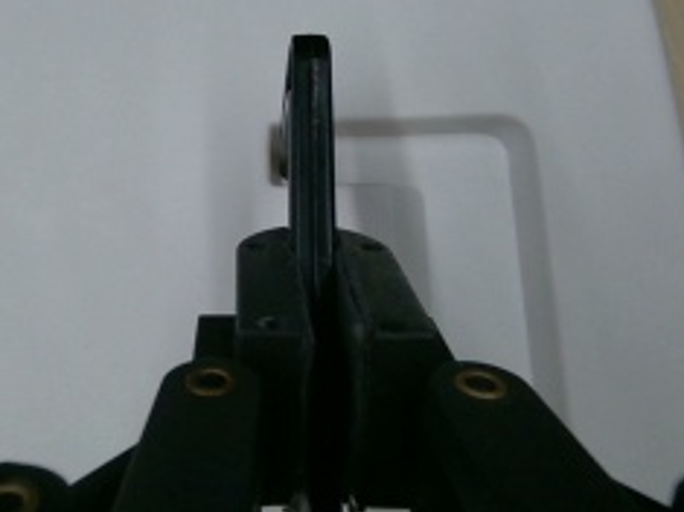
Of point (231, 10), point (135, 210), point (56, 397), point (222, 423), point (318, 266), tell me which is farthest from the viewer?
point (231, 10)

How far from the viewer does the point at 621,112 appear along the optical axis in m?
0.16

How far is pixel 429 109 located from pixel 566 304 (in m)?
0.06

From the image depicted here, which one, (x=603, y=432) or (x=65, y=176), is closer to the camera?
(x=603, y=432)

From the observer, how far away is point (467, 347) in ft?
0.46

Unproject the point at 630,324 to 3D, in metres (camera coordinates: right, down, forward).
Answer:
(0.057, 0.013, 0.137)

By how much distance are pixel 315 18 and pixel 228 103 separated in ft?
0.11

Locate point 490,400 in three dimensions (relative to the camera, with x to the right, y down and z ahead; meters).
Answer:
(0.016, 0.015, 0.072)

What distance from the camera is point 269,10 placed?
16.5 cm

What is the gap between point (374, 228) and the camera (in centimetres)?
15.3

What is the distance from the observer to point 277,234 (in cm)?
11.5

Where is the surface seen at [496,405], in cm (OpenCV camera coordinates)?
(1.6, 1.6, 7.1)

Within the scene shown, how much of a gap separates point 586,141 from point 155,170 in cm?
10.2

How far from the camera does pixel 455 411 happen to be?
0.07m

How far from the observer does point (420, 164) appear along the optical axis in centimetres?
16.1

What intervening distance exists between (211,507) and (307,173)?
0.06m

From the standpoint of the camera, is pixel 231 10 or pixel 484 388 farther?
pixel 231 10

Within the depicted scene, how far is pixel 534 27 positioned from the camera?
17.0cm

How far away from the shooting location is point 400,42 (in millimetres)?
166

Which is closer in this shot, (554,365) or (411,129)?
(554,365)

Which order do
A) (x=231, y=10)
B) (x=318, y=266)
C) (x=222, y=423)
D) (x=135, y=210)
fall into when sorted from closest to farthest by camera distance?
(x=222, y=423)
(x=318, y=266)
(x=135, y=210)
(x=231, y=10)

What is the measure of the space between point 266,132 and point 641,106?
3.52 inches
